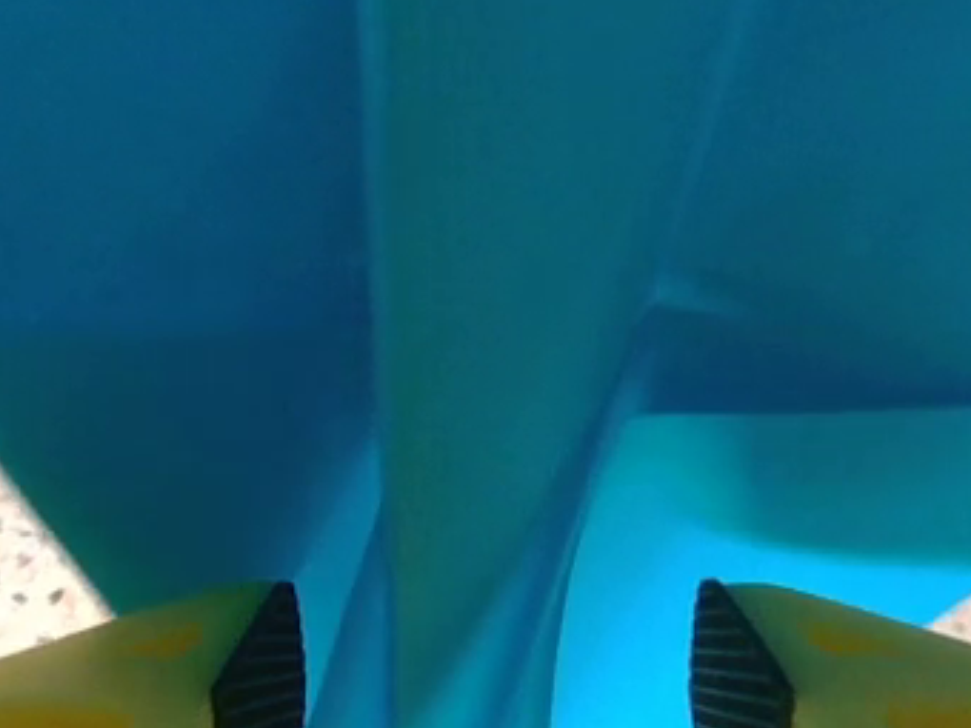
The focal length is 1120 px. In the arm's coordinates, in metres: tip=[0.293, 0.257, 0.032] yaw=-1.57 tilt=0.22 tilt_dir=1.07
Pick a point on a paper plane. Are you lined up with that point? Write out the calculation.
Paper plane: pixel (561, 38)
Going straight down, the gripper lands at: (525, 536)
Error right in the image ~ 0.002 m
Error up in the image ~ 0.046 m
Image right, in the arm's axes = (cos(yaw), sin(yaw)) = (cos(-1.57), sin(-1.57)) = (0.001, -1.000)
Image up, in the arm's axes = (-sin(yaw), cos(yaw)) = (1.000, 0.001)
Move = error right * image right + error up * image up = 0.002 * (0.001, -1.000) + 0.046 * (1.000, 0.001) = (0.046, -0.002) m
New position = tip + move = (0.293, 0.257) + (0.046, -0.002) = (0.339, 0.255) m
Distance to move = sqrt(0.046**2 + (-0.002)**2) = 0.046 m
Lined up (within 0.02 m)? 0.046 >= 0.02, so no
